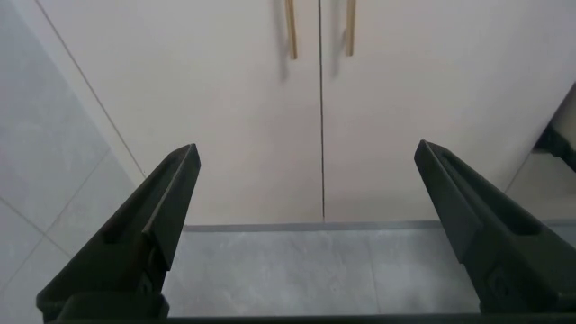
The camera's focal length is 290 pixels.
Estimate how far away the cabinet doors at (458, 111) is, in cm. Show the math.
Real span ≈ 40.5 cm
Edge pixels: (324, 111), (554, 111)
Span in the image = 554 - 324 = 230 px
Distance = focal length · real span / span in the image = 290 · 40.5 / 230 = 51.1 cm
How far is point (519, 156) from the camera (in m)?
0.582
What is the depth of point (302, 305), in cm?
76.2
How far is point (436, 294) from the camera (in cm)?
74.2
